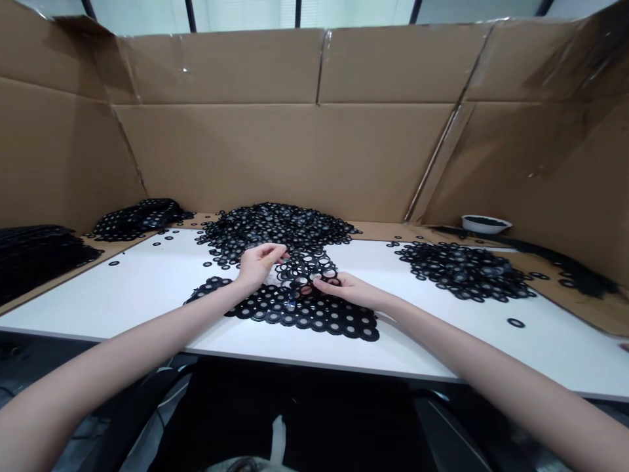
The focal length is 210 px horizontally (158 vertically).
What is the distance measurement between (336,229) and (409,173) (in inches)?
12.45

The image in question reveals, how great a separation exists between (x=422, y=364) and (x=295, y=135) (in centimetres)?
69.7

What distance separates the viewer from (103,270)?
0.357 metres

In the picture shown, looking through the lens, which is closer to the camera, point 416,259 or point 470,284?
point 470,284

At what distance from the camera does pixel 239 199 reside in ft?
2.319

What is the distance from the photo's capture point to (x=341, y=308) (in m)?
0.344

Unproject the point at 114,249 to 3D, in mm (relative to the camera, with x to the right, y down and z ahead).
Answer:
(-486, 44, 429)

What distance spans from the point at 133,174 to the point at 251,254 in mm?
666

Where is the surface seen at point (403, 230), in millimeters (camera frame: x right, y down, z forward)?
(280, -26, 711)

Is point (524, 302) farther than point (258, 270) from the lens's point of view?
Yes

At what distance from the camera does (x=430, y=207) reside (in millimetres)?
721

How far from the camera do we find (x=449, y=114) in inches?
23.23

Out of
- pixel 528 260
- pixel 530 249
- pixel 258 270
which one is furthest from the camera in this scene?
pixel 530 249

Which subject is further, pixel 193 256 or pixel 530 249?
pixel 530 249

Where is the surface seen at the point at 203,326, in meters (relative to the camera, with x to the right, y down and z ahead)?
(-0.151, 0.164, 0.261)

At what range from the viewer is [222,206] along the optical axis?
728mm

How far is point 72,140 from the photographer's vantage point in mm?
427

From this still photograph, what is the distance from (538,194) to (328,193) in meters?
0.555

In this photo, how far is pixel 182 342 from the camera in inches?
9.29

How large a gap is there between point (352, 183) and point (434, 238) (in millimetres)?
322

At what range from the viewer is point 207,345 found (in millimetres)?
247

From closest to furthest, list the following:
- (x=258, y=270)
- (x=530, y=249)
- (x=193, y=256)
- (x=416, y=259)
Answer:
(x=258, y=270), (x=193, y=256), (x=416, y=259), (x=530, y=249)

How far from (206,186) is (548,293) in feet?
3.045
